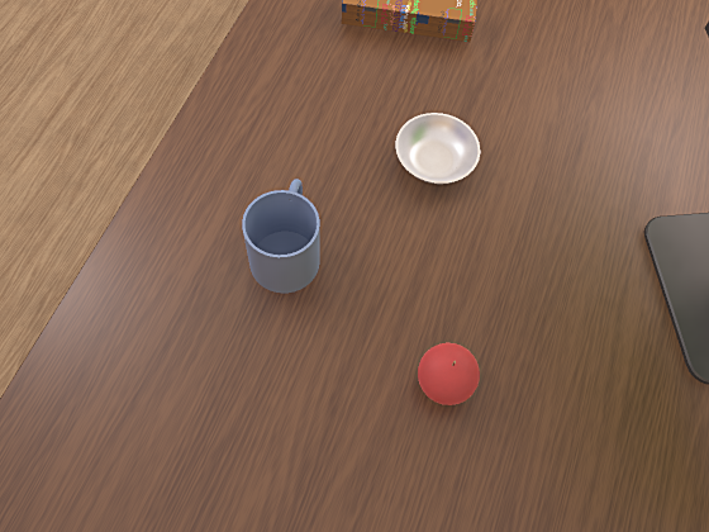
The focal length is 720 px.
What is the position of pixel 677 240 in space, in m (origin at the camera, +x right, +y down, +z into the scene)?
(0.404, -0.032, 0.894)

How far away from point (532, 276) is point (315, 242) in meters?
0.275

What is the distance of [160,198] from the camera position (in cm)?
90.0

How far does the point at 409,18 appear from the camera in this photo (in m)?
1.011

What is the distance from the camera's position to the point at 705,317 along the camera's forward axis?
2.786 feet

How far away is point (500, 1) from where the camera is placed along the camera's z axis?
1.073 meters

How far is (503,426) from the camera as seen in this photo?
2.599ft

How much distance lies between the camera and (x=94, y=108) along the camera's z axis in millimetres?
1906

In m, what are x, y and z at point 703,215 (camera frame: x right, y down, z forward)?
(0.444, -0.064, 0.911)

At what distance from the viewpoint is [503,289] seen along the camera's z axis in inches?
34.06

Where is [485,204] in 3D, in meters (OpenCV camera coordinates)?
(0.167, -0.078, 0.916)

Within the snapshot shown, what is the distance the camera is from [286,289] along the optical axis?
842 mm

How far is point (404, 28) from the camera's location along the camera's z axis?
1029 millimetres
